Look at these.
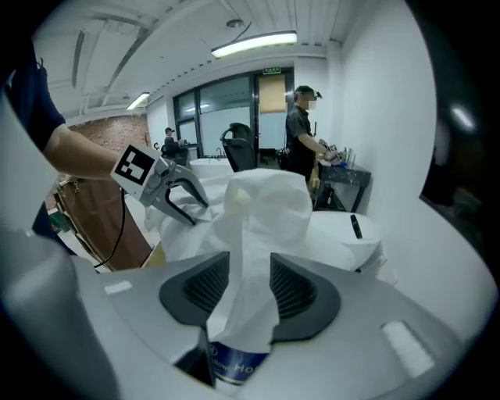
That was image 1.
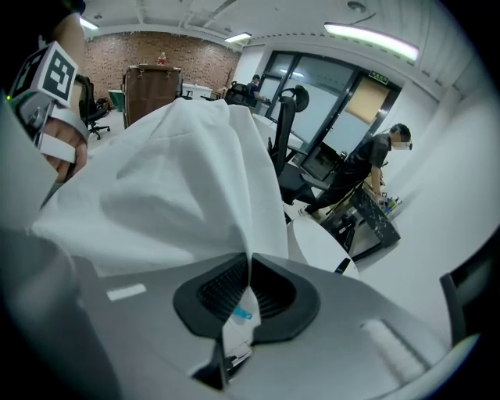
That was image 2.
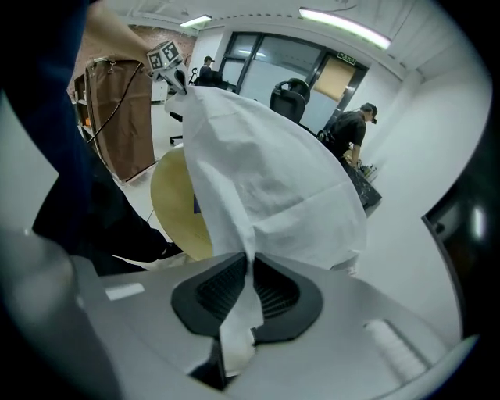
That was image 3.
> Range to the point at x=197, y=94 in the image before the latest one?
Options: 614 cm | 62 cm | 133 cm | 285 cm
285 cm
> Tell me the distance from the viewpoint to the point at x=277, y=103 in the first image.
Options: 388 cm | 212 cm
212 cm
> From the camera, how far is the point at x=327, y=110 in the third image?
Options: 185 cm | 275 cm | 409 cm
185 cm
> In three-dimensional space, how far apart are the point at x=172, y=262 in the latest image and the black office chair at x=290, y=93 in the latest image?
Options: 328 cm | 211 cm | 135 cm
135 cm
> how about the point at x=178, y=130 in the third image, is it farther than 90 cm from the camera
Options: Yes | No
Yes
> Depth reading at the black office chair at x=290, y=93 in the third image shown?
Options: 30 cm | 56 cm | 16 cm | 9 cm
56 cm
